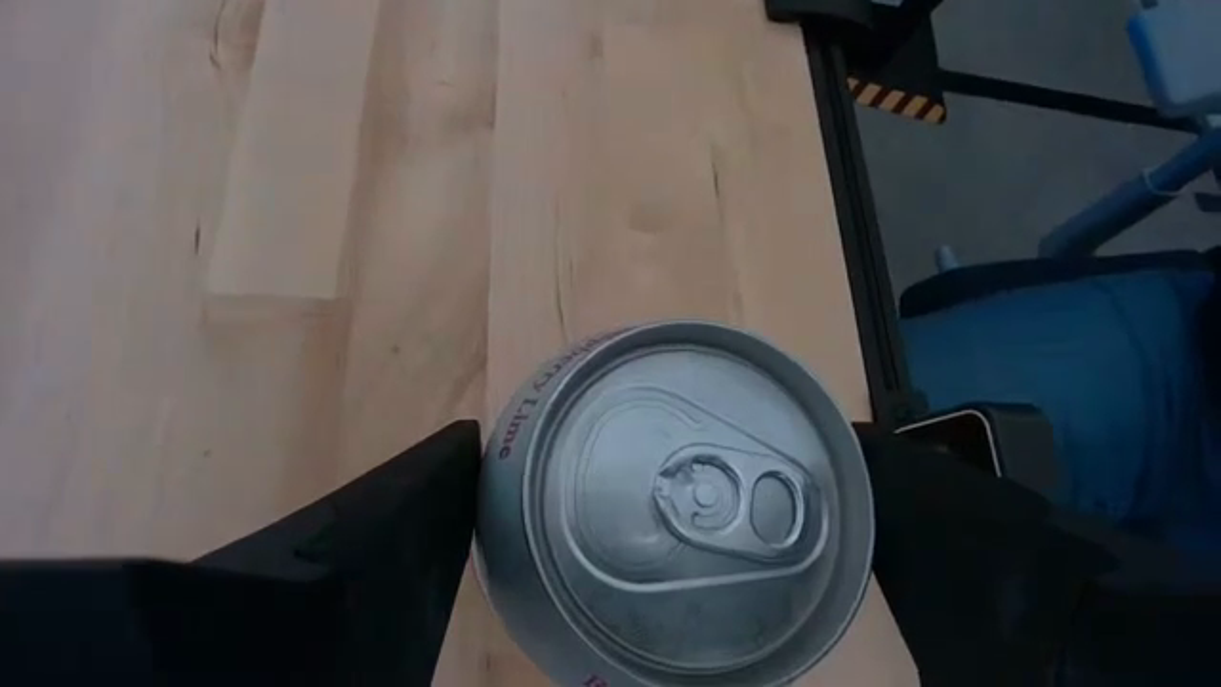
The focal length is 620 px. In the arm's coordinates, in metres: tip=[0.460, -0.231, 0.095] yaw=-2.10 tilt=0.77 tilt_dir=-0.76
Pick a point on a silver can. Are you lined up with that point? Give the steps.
Silver can: at (676, 502)
Where the gripper would land if it went straight down: (671, 457)
Error right in the picture ≈ -0.004 m
Error up in the picture ≈ -0.011 m
Picture right, in the arm's axes = (cos(yaw), sin(yaw)) = (cos(-2.10), sin(-2.10)) = (-0.505, -0.863)
Picture up, in the arm's axes = (-sin(yaw), cos(yaw)) = (0.863, -0.505)
Move = error right × picture right + error up × picture up = -0.004 × (-0.505, -0.863) + (-0.011) × (0.863, -0.505) = (-0.007, 0.009) m
New position = tip + move = (0.460, -0.231) + (-0.007, 0.009) = (0.453, -0.222) m
Distance to move = √((-0.007)² + 0.009²) = 0.011 m
Lined up (within 0.02 m)? 0.011 < 0.02, so yes
